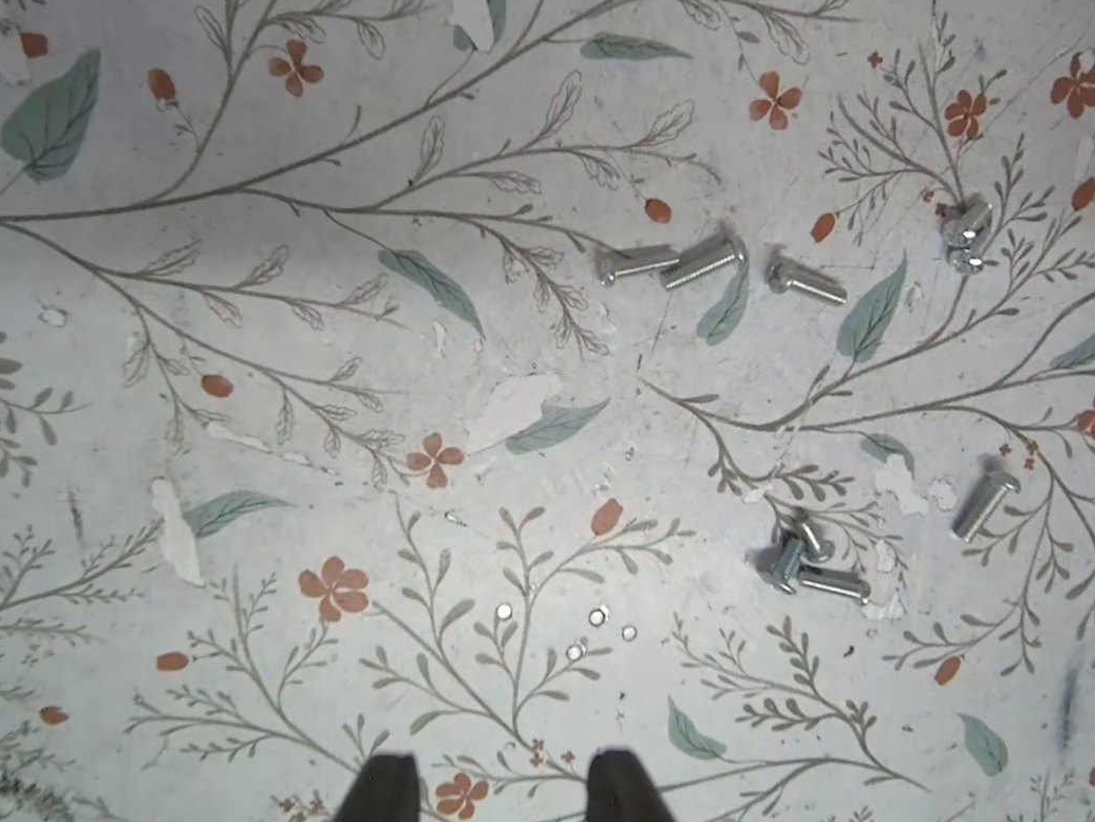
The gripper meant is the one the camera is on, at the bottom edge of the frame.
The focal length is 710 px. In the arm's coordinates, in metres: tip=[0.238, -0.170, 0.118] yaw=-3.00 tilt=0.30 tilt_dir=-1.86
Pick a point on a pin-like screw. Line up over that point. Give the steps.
Pin-like screw: at (792, 276)
Going straight down, the gripper lands at: (466, 495)
Offset right in the image ≈ 0.092 m
Offset up in the image ≈ 0.058 m
Image right, in the arm's axes = (cos(yaw), sin(yaw)) = (cos(-3.00), sin(-3.00)) = (-0.990, -0.141)
Image up, in the arm's axes = (-sin(yaw), cos(yaw)) = (0.141, -0.990)
Move = offset right × image right + offset up × image up = 0.092 × (-0.990, -0.141) + 0.058 × (0.141, -0.990) = (-0.083, -0.070) m
New position = tip + move = (0.238, -0.170) + (-0.083, -0.070) = (0.155, -0.240) m
Length of the move = √((-0.083)² + (-0.070)²) = 0.109 m
Lined up before moving (within 0.02 m)? 0.109 ≥ 0.02, so no
